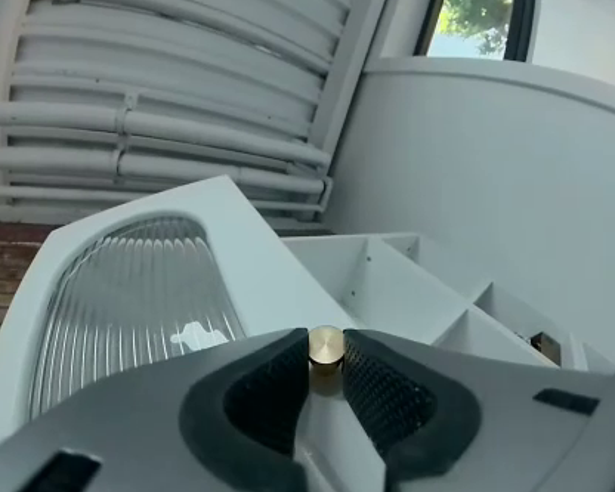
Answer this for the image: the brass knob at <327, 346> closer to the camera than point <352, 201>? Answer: yes
